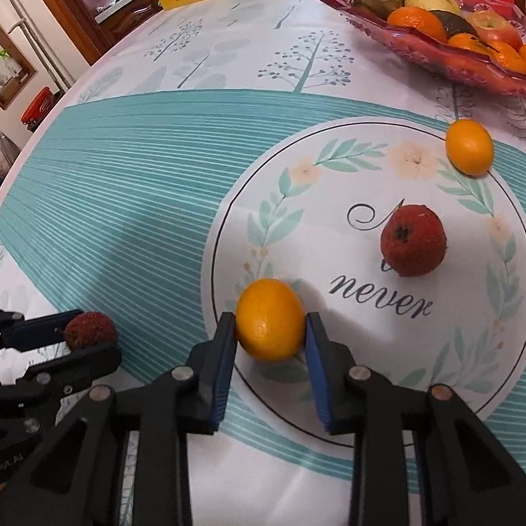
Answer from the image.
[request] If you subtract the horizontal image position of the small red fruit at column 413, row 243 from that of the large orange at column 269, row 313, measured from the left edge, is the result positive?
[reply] no
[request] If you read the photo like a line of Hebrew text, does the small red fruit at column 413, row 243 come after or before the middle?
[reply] before
